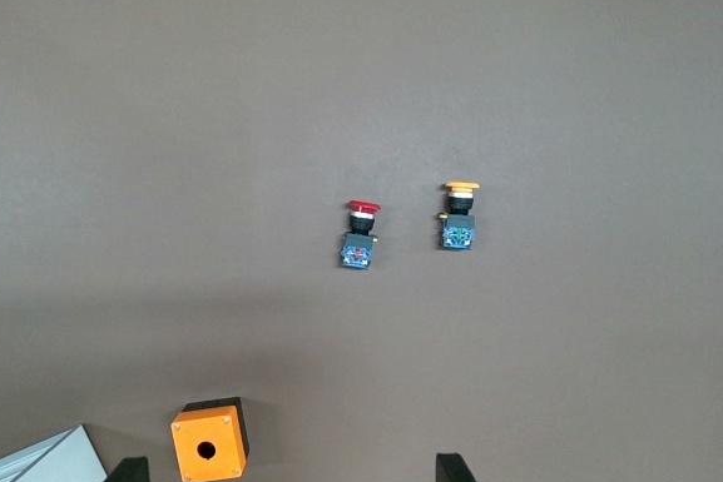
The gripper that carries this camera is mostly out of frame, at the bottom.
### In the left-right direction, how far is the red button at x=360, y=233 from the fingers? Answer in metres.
It comes to 0.056 metres right.

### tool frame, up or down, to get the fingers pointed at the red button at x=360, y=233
Move the gripper up.

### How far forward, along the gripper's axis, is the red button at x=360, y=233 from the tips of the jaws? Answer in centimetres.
41.7 centimetres forward.

